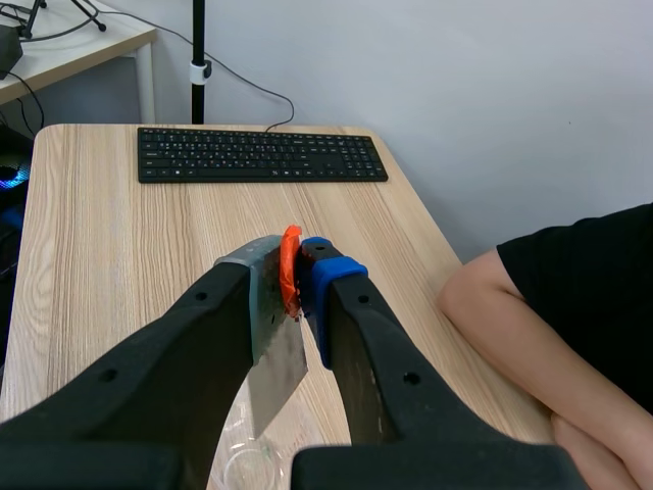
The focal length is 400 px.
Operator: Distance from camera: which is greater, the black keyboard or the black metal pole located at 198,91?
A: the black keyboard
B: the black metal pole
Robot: B: the black metal pole
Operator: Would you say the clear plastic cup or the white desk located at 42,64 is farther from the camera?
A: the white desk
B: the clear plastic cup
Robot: A: the white desk
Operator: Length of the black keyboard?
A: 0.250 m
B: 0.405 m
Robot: B: 0.405 m
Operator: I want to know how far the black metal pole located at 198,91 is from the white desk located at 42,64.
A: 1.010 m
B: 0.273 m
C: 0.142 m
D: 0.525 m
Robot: B: 0.273 m
